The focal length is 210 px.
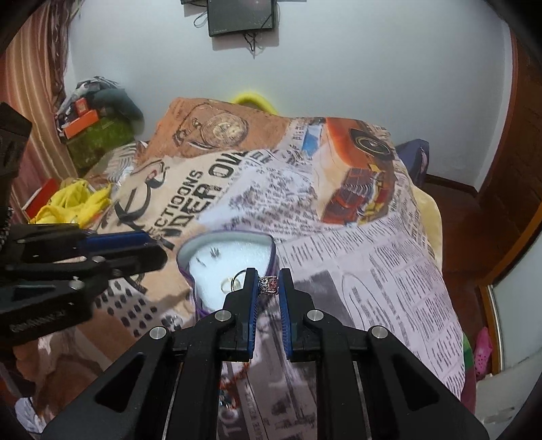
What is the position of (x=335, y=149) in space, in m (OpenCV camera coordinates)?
(0.187, -0.195, 0.504)

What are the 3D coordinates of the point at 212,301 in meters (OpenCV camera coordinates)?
(-0.045, 0.067, 0.170)

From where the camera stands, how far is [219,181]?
1.041 ft

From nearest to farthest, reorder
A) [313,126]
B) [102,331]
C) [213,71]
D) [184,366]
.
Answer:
[184,366], [102,331], [313,126], [213,71]

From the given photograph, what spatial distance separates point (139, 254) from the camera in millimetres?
115

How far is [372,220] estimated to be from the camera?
11.05 inches

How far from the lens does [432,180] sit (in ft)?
4.37

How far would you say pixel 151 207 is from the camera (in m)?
0.29

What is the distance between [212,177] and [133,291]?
20.7 cm

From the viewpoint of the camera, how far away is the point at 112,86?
40.42 inches

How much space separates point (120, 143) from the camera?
1.29 m

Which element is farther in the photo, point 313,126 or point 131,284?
point 313,126

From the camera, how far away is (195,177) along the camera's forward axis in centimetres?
32.5

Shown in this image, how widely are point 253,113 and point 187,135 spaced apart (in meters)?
0.28

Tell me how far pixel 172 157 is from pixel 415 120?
1.50 metres

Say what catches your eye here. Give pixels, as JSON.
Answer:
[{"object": "dark wall-mounted screen", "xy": [241, 15]}]

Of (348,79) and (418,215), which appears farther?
(348,79)

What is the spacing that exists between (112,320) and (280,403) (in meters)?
0.18
